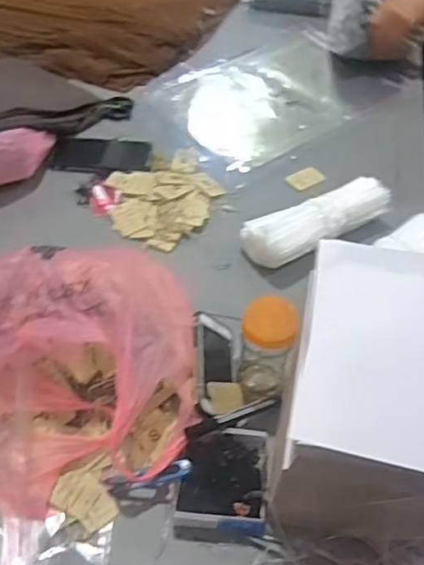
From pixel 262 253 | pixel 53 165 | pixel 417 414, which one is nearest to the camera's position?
pixel 417 414

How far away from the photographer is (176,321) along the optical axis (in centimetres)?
70.2

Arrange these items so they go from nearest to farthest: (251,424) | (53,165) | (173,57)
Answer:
(251,424) < (53,165) < (173,57)

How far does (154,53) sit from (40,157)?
0.356 m

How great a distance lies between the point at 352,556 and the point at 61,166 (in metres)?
0.756

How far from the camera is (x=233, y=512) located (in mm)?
603

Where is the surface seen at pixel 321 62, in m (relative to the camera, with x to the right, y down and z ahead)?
(0.233, -0.454, 1.327)

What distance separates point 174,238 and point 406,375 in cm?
44.4

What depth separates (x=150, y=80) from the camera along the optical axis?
47.77 inches

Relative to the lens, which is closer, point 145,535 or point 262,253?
point 145,535

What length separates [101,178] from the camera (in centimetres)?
100.4

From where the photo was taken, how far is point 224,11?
1.385m

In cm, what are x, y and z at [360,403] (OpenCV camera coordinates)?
(14.4, 11.9, 56.0)

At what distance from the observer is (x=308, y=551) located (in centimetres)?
58.8

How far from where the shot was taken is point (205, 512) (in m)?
0.599

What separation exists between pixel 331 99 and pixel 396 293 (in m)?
0.691

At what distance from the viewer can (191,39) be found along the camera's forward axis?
1289 mm

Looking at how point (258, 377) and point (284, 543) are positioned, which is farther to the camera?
point (258, 377)

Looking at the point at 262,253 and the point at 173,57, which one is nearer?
the point at 262,253

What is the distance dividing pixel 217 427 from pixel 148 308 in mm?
159

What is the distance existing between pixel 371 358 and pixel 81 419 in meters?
0.339

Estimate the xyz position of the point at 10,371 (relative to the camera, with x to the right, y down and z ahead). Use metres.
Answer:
(-0.220, 0.100, 0.651)

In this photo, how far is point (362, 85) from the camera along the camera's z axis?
1254mm
